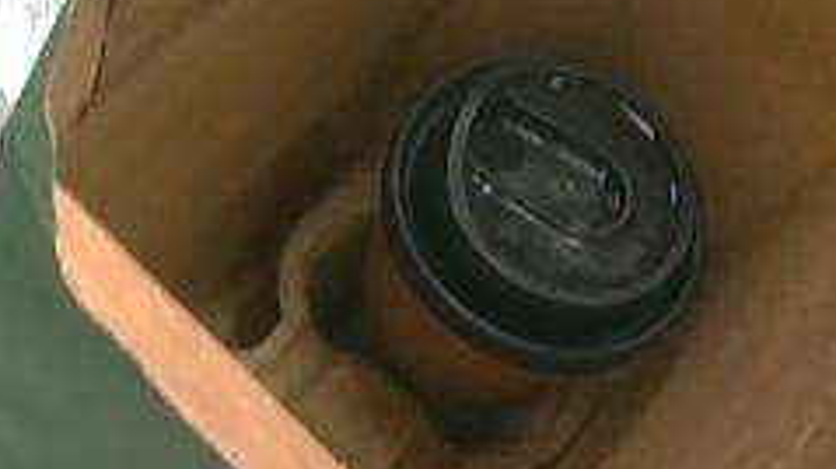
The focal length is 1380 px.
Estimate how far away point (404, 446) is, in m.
0.398
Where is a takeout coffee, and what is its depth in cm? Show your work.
Pixel: (536, 215)
Endpoints: (364, 304), (676, 147)
Size in the image = sqrt((676 - 364)**2 + (304 - 147)**2) = 349 px
Physical size ~ 9.2 cm
Depth = focal length * physical size / size in the image = 1380 * 9.2 / 349 = 36.4 cm
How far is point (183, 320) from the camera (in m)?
0.165
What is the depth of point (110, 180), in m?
0.239
